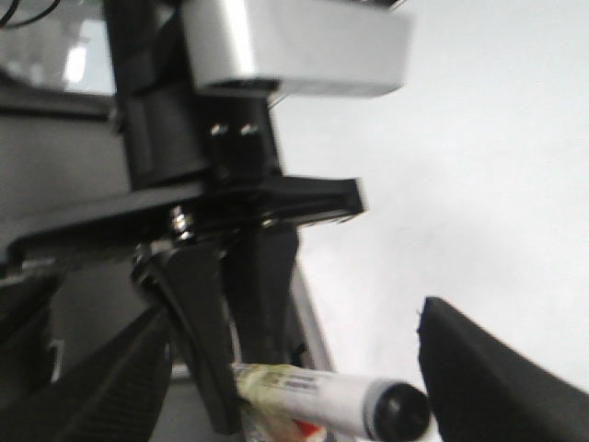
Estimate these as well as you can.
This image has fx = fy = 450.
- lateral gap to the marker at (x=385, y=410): Right by 19 mm
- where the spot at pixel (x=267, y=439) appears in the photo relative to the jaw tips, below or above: Below
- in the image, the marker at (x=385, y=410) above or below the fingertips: Below
